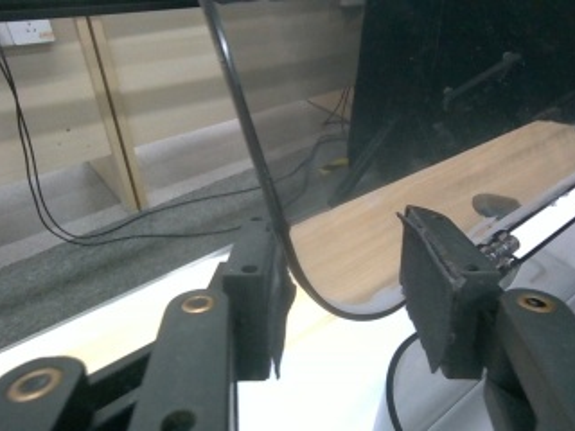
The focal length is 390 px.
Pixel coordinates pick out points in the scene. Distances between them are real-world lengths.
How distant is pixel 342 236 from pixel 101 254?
50.36 inches

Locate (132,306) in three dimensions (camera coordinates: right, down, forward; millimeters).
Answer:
(-99, 58, 254)

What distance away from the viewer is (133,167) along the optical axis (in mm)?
1302

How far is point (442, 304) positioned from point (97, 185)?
1632mm

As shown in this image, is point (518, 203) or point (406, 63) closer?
point (406, 63)

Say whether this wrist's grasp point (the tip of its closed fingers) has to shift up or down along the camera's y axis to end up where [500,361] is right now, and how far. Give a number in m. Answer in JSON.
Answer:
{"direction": "down", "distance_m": 0.018}

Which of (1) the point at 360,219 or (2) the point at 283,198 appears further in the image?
(1) the point at 360,219

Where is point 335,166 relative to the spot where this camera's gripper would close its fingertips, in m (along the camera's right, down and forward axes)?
(-0.001, -0.022, 0.002)

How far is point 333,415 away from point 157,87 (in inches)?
48.01

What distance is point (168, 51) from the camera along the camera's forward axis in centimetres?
117.5

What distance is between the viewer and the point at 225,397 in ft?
0.164

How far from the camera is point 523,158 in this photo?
167 millimetres

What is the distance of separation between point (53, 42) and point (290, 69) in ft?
3.680

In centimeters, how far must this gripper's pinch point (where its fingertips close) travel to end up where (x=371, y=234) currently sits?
1.2

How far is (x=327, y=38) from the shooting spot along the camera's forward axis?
0.111 m

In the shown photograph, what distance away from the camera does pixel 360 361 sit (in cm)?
19.6

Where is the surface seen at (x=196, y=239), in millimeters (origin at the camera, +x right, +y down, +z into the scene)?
(-297, 80, 1304)

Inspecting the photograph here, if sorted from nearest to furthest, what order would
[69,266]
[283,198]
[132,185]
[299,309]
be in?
[283,198] < [299,309] < [69,266] < [132,185]

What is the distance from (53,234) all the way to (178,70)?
0.673 meters

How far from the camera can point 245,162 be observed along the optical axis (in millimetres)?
1714

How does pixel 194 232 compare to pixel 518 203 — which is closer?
pixel 518 203

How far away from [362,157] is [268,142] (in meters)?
0.039

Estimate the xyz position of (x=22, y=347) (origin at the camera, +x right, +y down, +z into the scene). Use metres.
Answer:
(-0.152, 0.076, 0.230)

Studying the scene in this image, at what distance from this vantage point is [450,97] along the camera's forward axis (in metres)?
0.150

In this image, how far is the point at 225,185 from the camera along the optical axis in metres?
1.566

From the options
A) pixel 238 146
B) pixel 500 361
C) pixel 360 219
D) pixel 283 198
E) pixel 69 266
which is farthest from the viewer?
pixel 238 146

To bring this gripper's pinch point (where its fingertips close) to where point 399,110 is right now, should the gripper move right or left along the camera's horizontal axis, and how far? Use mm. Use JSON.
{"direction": "right", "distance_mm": 24}
